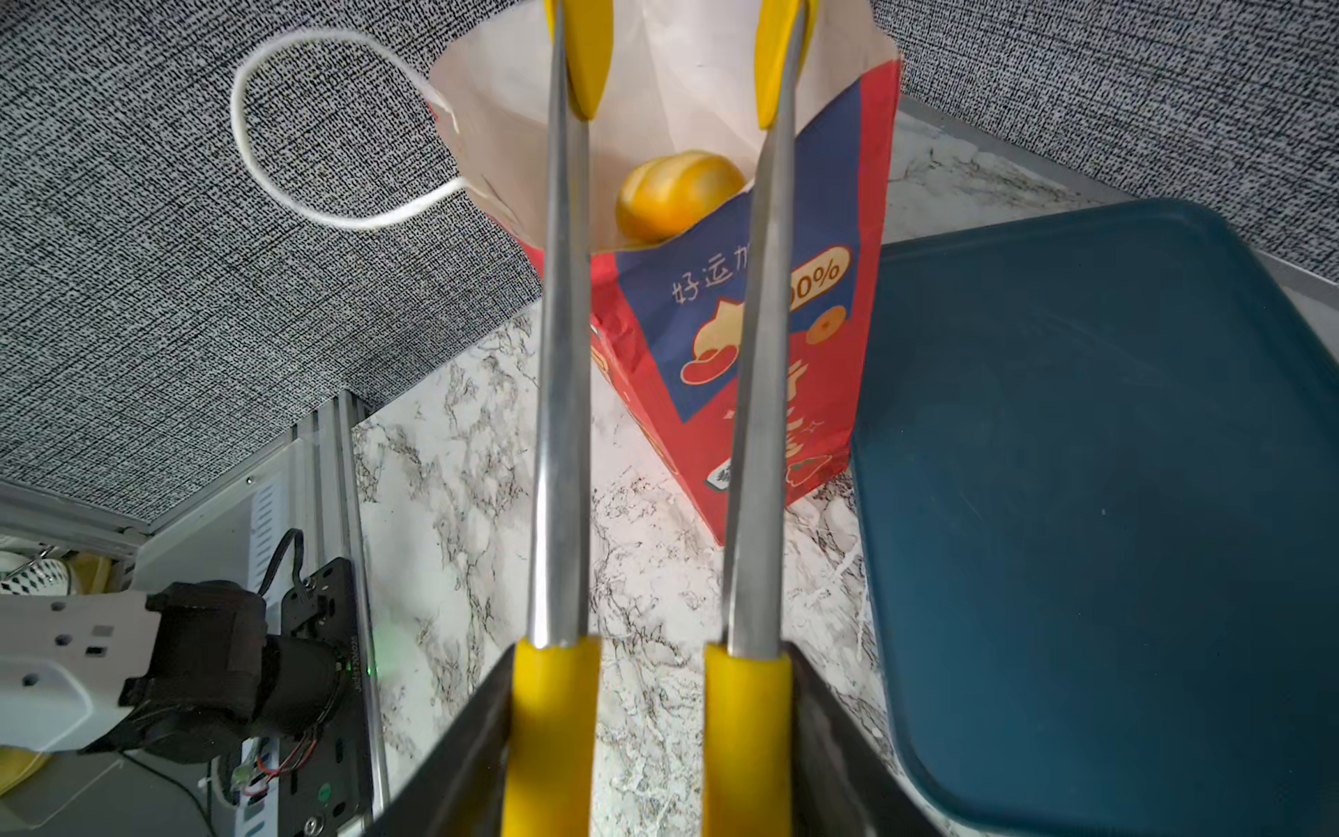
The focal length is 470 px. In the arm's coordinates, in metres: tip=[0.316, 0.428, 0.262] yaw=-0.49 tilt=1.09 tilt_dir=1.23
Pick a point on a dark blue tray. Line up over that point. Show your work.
Dark blue tray: pixel (1095, 443)
Spot straight below the gripper: (655, 673)
Offset right in the picture ≈ 0.228 m
Offset up in the picture ≈ 0.141 m
Picture right, in the arm's axes = (cos(yaw), sin(yaw)) = (cos(-0.49), sin(-0.49)) = (0.882, -0.471)
Picture up, in the arm's axes = (-sin(yaw), cos(yaw)) = (0.471, 0.882)
Move = offset right × picture right + offset up × picture up = 0.228 × (0.882, -0.471) + 0.141 × (0.471, 0.882) = (0.268, 0.017) m
Goal = tip + move = (0.316, 0.428) + (0.268, 0.017) = (0.584, 0.445) m
Distance to move = √(0.268² + 0.017²) = 0.269 m
Already lined up (within 0.02 m)? 0.269 ≥ 0.02, so no
